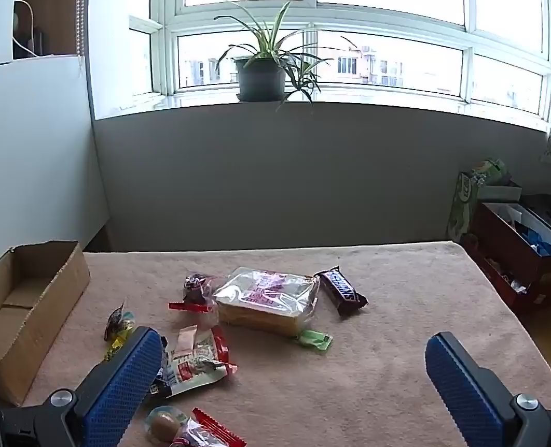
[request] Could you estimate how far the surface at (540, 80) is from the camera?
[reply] Roughly 1.363 metres
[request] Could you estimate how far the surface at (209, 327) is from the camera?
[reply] Roughly 0.349 metres
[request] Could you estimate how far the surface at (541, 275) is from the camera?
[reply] Roughly 0.547 metres
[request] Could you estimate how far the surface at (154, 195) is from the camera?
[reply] Roughly 0.895 metres
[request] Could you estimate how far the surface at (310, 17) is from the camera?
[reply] Roughly 1.280 metres
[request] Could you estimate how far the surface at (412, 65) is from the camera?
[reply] Roughly 1.401 metres
